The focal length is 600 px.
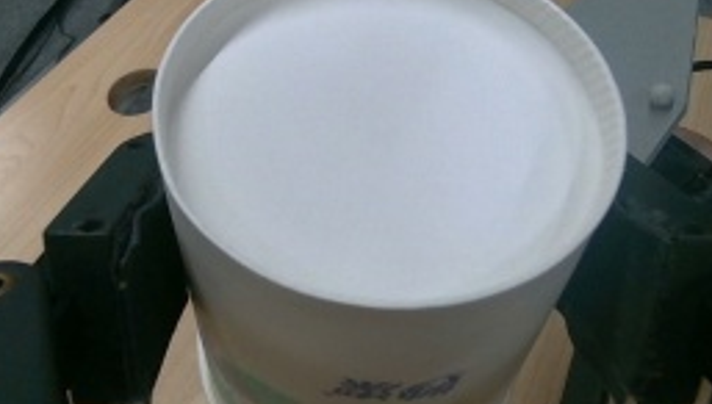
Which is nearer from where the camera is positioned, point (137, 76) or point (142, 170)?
point (142, 170)

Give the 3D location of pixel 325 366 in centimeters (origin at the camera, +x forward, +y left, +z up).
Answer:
(7.0, 0.4, -1.9)

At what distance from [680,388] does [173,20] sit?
0.487m

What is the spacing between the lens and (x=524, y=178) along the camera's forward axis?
73 mm

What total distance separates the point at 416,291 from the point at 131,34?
48.6cm

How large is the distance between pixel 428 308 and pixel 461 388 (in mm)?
22

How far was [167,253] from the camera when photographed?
0.283 ft

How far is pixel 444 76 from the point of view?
81 millimetres

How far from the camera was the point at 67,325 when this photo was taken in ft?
0.244

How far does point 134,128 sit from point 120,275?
0.381 m

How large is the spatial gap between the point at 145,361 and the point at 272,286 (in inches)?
1.17

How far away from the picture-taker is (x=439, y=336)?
2.56 inches

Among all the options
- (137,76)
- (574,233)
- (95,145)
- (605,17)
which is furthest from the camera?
(137,76)

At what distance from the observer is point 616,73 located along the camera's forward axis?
6.28 inches

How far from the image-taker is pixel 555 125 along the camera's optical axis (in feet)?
0.252

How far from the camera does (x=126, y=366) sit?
78 mm

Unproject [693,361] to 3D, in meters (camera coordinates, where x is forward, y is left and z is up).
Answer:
(0.080, -0.043, -0.020)

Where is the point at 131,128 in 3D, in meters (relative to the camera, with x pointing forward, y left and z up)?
(0.426, 0.163, 0.053)

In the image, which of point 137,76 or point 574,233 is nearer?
point 574,233

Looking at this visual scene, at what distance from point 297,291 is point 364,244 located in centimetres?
1.0

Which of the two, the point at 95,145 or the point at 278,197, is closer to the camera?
the point at 278,197

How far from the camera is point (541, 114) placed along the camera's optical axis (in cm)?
7.8

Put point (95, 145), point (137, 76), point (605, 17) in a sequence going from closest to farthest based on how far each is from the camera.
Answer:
point (605, 17)
point (95, 145)
point (137, 76)
